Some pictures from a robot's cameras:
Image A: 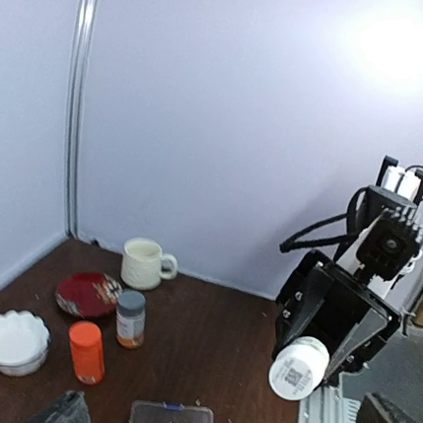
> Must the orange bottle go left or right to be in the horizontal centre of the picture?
right
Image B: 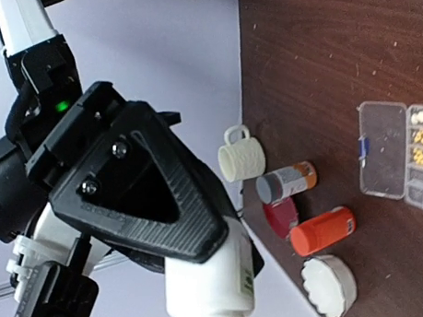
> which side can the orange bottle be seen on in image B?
right
